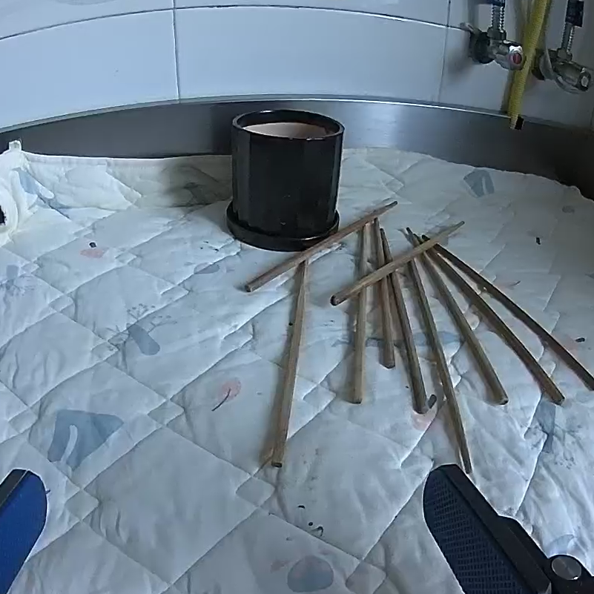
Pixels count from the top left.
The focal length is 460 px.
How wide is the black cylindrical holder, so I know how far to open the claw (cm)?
9.7 cm.
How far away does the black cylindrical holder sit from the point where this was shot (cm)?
36.2 cm.
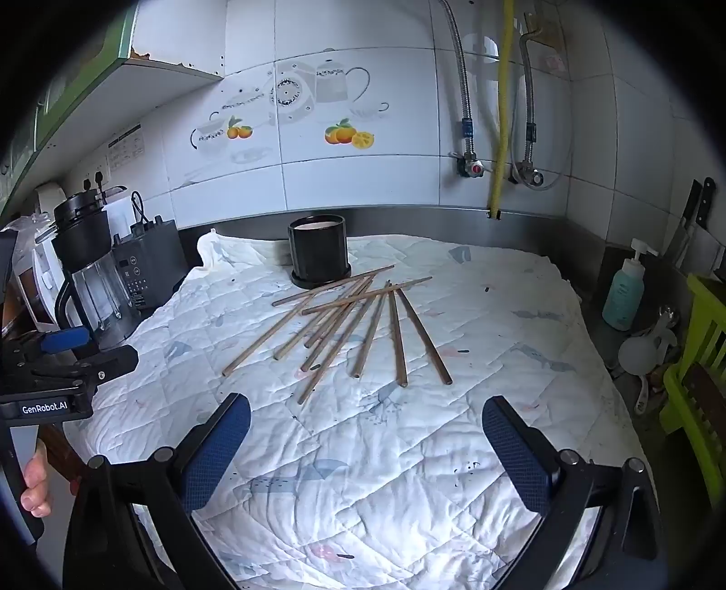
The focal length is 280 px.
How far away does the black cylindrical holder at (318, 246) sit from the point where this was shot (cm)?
45.2 cm.
